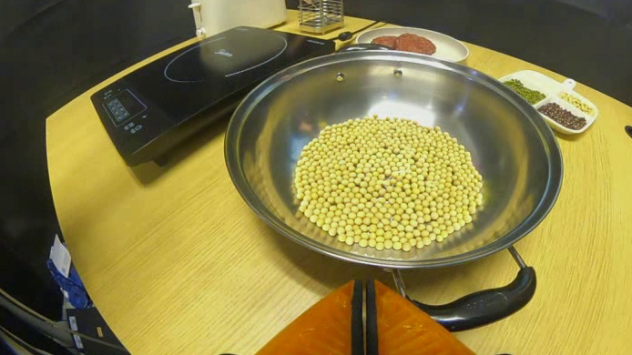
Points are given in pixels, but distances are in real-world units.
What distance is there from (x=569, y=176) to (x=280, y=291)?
330 millimetres

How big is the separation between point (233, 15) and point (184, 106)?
0.384 meters

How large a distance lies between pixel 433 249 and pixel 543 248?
0.107 m

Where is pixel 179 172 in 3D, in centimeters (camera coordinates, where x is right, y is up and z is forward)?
(-14.7, 0.4, 28.9)

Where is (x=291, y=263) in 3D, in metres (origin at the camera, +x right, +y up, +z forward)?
(-0.020, -0.073, 0.212)

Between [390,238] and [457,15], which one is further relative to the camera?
[457,15]

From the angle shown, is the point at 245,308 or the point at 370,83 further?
the point at 370,83

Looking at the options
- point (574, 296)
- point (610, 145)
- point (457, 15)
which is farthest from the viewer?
point (457, 15)

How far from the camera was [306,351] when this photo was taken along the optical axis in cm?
8.6

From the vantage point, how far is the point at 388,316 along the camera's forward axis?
10.9cm

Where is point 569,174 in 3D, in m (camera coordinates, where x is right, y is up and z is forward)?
(0.288, 0.000, 0.242)

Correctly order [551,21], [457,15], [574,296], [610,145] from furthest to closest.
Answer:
[457,15]
[551,21]
[610,145]
[574,296]

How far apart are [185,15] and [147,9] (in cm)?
24.8

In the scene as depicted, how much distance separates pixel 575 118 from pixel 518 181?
251mm

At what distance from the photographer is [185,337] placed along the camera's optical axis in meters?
0.170

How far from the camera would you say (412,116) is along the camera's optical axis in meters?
0.298

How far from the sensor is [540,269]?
17.5 cm

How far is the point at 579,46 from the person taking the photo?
35.8 centimetres

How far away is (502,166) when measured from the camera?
22.2 cm

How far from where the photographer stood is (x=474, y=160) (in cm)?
24.9

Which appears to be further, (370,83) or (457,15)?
(457,15)

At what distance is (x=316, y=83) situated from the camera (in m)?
0.292

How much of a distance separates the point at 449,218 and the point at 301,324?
0.522ft
